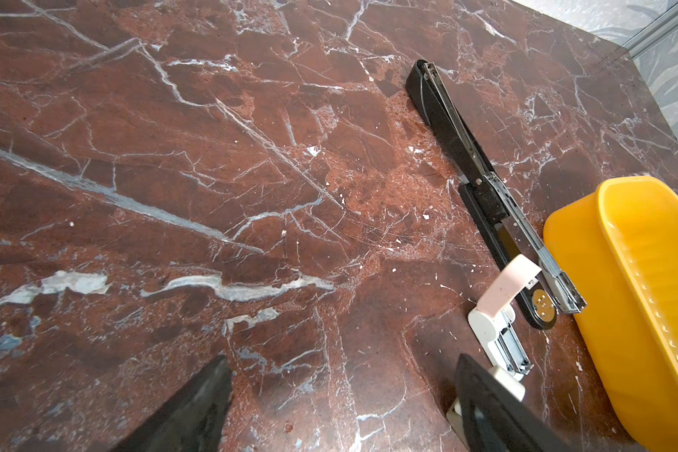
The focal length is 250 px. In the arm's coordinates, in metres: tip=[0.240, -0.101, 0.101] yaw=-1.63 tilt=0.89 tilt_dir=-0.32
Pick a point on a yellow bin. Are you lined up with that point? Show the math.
Yellow bin: at (626, 239)
Spot straight below the gripper: (299, 355)
Offset right in the picture ≈ 0.401 m
Offset up in the picture ≈ 0.112 m
Picture right, in the arm's axes = (cos(yaw), sin(yaw)) = (cos(-1.63), sin(-1.63)) = (-0.059, -0.998)
Picture up, in the arm's axes = (-sin(yaw), cos(yaw)) = (0.998, -0.059)
Move = offset right × picture right + offset up × picture up = 0.401 × (-0.059, -0.998) + 0.112 × (0.998, -0.059) = (0.088, -0.407) m
Target = tip + move = (0.240, -0.101) + (0.088, -0.407) = (0.328, -0.508) m
Length of the move = √(0.088² + (-0.407)²) = 0.416 m
Lined up (within 0.02 m)? 0.416 ≥ 0.02, so no
